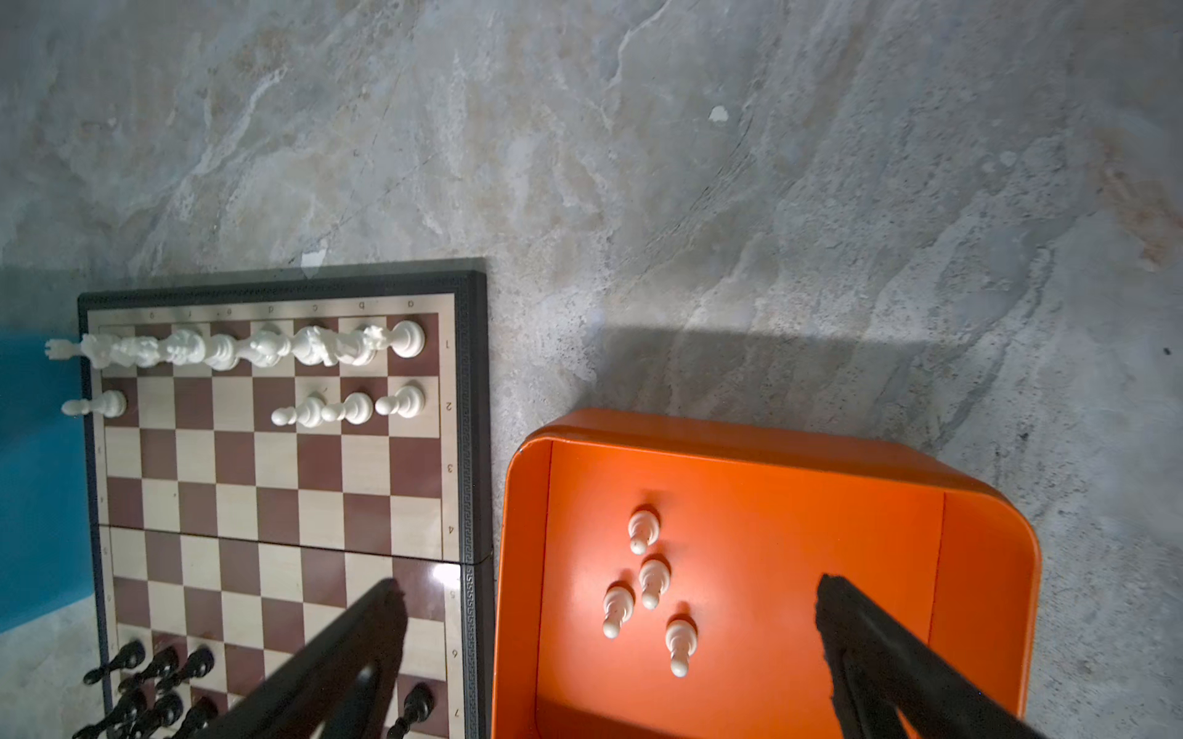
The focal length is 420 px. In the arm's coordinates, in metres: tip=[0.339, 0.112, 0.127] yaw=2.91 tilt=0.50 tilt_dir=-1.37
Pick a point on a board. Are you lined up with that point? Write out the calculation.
Board: at (252, 519)
Where the gripper would land: (654, 466)
Offset right in the picture ≈ -0.241 m
Offset up in the picture ≈ -0.040 m
Picture right, in the arm's axes = (cos(yaw), sin(yaw)) = (cos(2.91), sin(2.91)) = (-0.973, 0.230)
Picture up, in the arm's axes = (-sin(yaw), cos(yaw)) = (-0.230, -0.973)
Move = offset right · picture right + offset up · picture up = -0.241 · (-0.973, 0.230) + (-0.040) · (-0.230, -0.973) = (0.244, -0.017) m
New position = tip + move = (0.339, 0.112) + (0.244, -0.017) = (0.583, 0.095) m
Distance to move = √(0.244² + (-0.017)²) = 0.245 m
Lined up (within 0.02 m)? 0.245 ≥ 0.02, so no
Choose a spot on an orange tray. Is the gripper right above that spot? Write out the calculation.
Orange tray: at (778, 506)
Where the gripper would land: (654, 466)
Offset right in the picture ≈ 0.058 m
Offset up in the picture ≈ -0.014 m
Picture right, in the arm's axes = (cos(yaw), sin(yaw)) = (cos(2.91), sin(2.91)) = (-0.973, 0.230)
Picture up, in the arm's axes = (-sin(yaw), cos(yaw)) = (-0.230, -0.973)
Move = offset right · picture right + offset up · picture up = 0.058 · (-0.973, 0.230) + (-0.014) · (-0.230, -0.973) = (-0.053, 0.027) m
New position = tip + move = (0.339, 0.112) + (-0.053, 0.027) = (0.286, 0.139) m
Distance to move = √((-0.053)² + 0.027²) = 0.059 m
Lined up (within 0.02 m)? 0.059 ≥ 0.02, so no
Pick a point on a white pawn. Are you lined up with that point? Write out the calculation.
White pawn: at (618, 598)
Where the gripper would land: (654, 466)
Offset right in the picture ≈ -0.017 m
Offset up in the picture ≈ -0.062 m
Picture right, in the arm's axes = (cos(yaw), sin(yaw)) = (cos(2.91), sin(2.91)) = (-0.973, 0.230)
Picture up, in the arm's axes = (-sin(yaw), cos(yaw)) = (-0.230, -0.973)
Move = offset right · picture right + offset up · picture up = -0.017 · (-0.973, 0.230) + (-0.062) · (-0.230, -0.973) = (0.031, 0.056) m
New position = tip + move = (0.339, 0.112) + (0.031, 0.056) = (0.370, 0.168) m
Distance to move = √(0.031² + 0.056²) = 0.064 m
Lined up (within 0.02 m)? 0.064 ≥ 0.02, so no
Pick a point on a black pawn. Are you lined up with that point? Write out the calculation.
Black pawn: at (129, 658)
Where the gripper would land: (654, 466)
Offset right in the picture ≈ -0.338 m
Offset up in the picture ≈ -0.130 m
Picture right, in the arm's axes = (cos(yaw), sin(yaw)) = (cos(2.91), sin(2.91)) = (-0.973, 0.230)
Picture up, in the arm's axes = (-sin(yaw), cos(yaw)) = (-0.230, -0.973)
Move = offset right · picture right + offset up · picture up = -0.338 · (-0.973, 0.230) + (-0.130) · (-0.230, -0.973) = (0.359, 0.049) m
New position = tip + move = (0.339, 0.112) + (0.359, 0.049) = (0.698, 0.161) m
Distance to move = √(0.359² + 0.049²) = 0.362 m
Lined up (within 0.02 m)? 0.362 ≥ 0.02, so no
